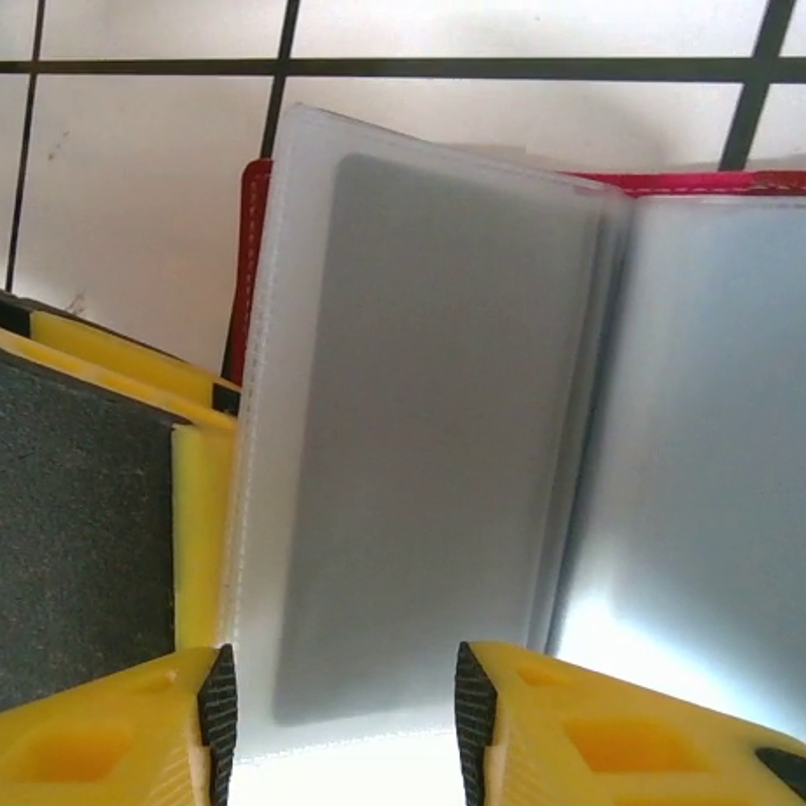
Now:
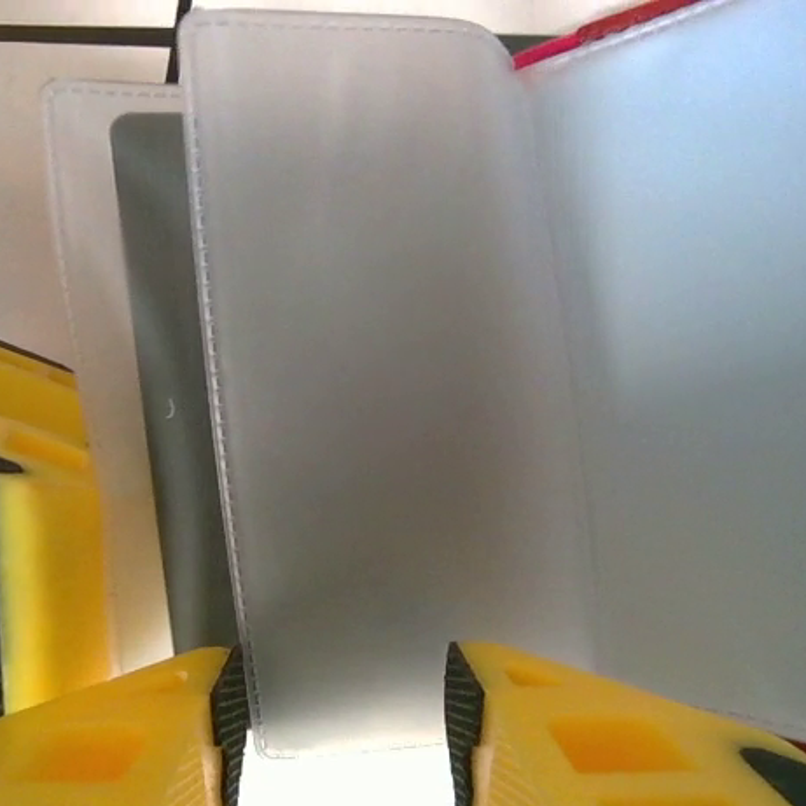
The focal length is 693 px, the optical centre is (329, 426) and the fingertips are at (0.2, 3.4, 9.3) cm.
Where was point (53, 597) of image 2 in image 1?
[215, 532]
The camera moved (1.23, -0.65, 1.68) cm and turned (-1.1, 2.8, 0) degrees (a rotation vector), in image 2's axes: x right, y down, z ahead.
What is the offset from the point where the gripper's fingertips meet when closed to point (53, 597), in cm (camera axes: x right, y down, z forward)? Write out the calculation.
In image 1: (215, 532)
Lens distortion: small
Corrected for the turn = (215, 532) rotated by (1.1, -2.8, 0) degrees = (180, 519)
Disparity in x = 180 - 53 = 127 px
Pixels from centre = 180 - 329 = -149 px
Depth = (focal length × move right - pixels from centre × move ahead) / disparity = (693 × 1.23 - (-149) × 1.68) / 127 = (852.39 - (-250.32)) / 127 = 1102.71 / 127 = 8.7 cm
Right of the camera = (x - centre x) × depth / focal length = (53 - 329) × 8.7 / 693 = -3.5 cm
Down from the camera = (y - centre y) × depth / focal length = (597 - 426) × 8.7 / 693 = 2.1 cm
From the fingertips = (right, down, depth) - fingertips = (-3.5, 2.1, 8.7) - (0.2, 3.4, 9.3) = (-3.7, -1.3, -0.6) cm
Would closing now pinch that exact spot? maybe
